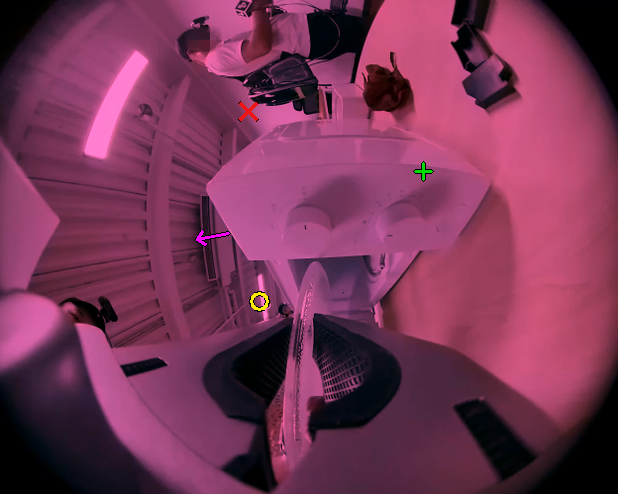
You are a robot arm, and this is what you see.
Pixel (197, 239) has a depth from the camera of 2.3 meters.
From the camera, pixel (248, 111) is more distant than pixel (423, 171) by 2.2 meters.
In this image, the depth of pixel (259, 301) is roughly 4.0 meters.
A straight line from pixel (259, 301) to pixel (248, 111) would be 4.7 meters long.
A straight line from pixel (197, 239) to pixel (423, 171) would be 3.0 meters long.
